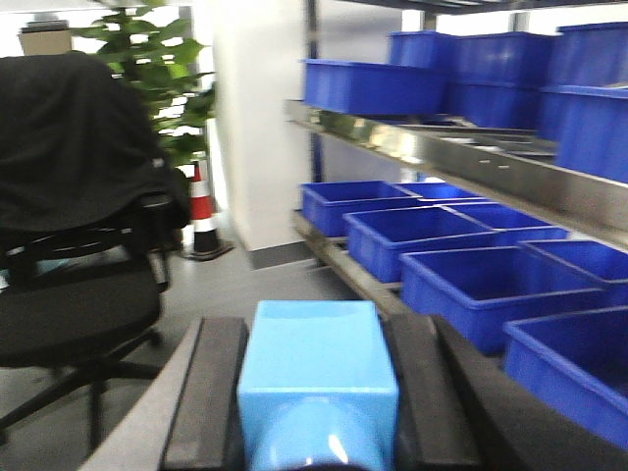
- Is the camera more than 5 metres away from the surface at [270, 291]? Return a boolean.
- False
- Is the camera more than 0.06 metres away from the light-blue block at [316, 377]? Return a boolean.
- True
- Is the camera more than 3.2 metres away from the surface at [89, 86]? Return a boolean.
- False
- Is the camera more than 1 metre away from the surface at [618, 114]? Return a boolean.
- False
